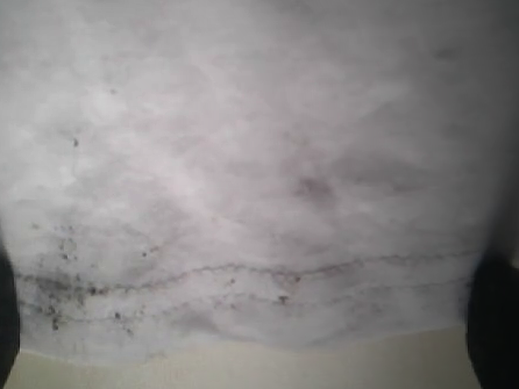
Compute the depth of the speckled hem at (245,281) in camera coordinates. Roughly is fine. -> 124 mm.
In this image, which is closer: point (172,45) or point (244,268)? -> Point (172,45).
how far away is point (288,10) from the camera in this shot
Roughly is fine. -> 98 mm.
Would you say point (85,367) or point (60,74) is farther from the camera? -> Point (85,367).
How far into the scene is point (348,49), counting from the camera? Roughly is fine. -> 101 mm.
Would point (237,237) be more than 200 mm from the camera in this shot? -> No.
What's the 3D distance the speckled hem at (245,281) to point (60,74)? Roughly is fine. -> 57 mm.
